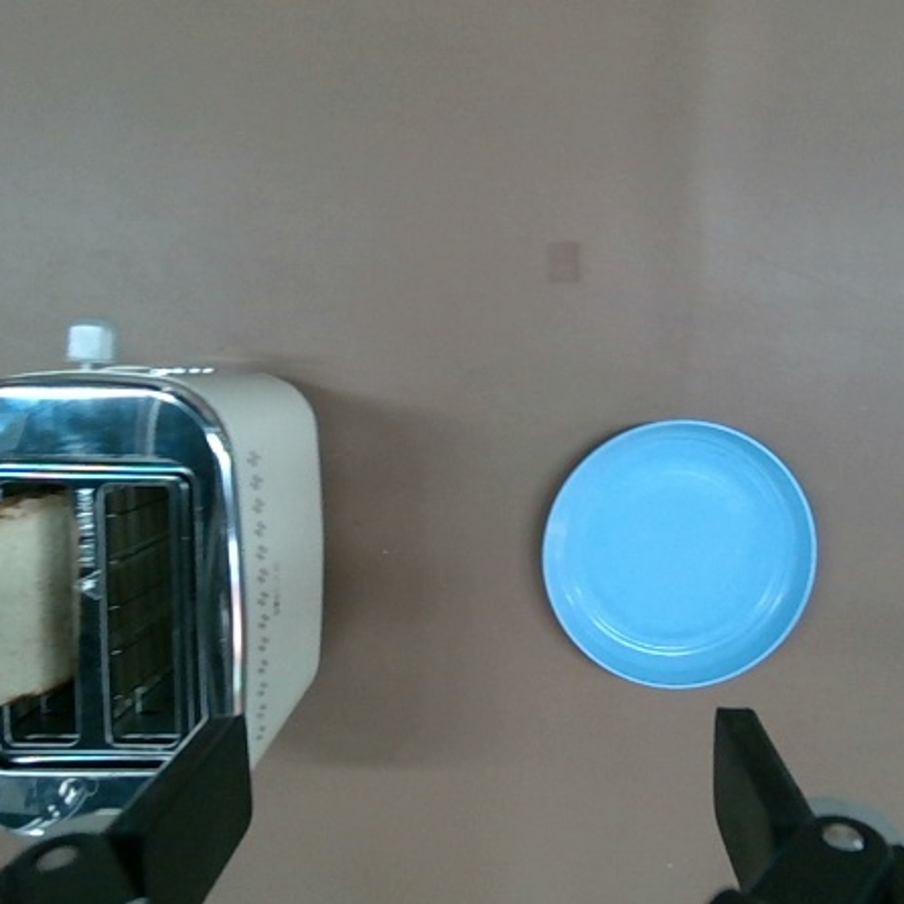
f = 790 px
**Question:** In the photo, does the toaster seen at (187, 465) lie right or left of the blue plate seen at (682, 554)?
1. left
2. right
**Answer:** 1.

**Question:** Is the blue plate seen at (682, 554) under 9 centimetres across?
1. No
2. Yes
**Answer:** 1.

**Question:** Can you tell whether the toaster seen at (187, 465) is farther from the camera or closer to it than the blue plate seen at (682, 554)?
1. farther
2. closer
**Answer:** 2.

